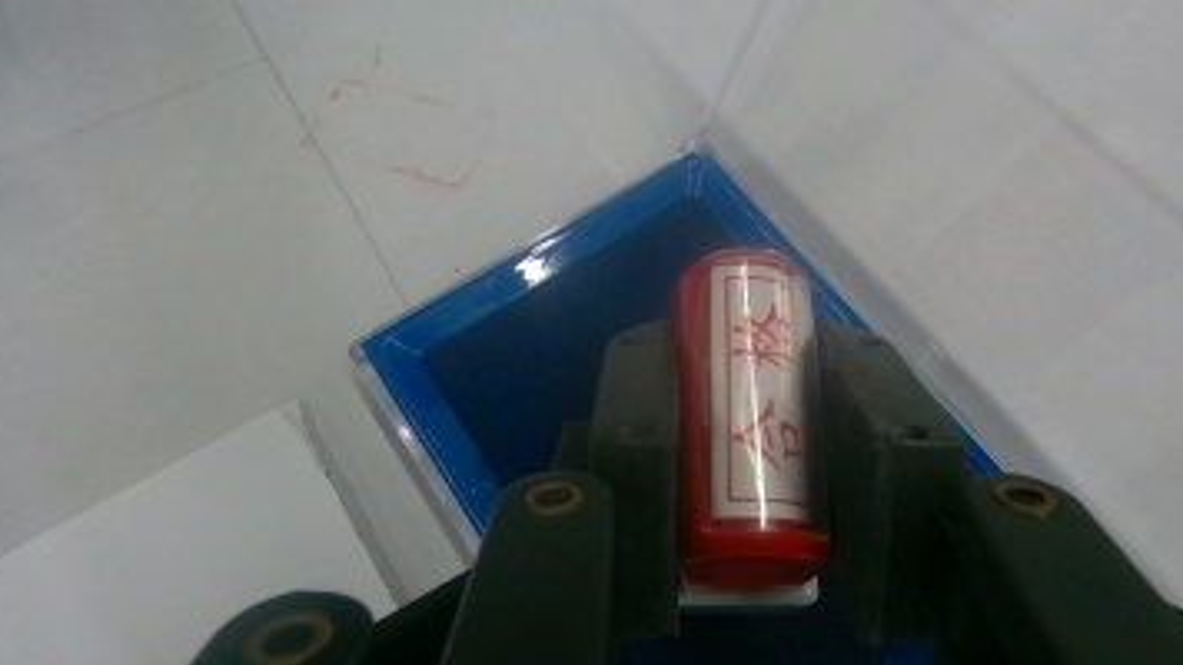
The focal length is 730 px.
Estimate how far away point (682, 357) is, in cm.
9.8
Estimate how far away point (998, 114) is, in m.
0.191
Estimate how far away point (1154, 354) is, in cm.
16.4
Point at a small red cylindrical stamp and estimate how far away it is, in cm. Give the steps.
Pixel: (742, 317)
Endpoints: (744, 250), (755, 589)
Size in the image = sqrt((755 - 744)^2 + (589 - 250)^2) = 339 px
Physical size: about 4.7 cm
Distance = focal length * physical size / size in the image = 730 * 4.7 / 339 = 10.1 cm
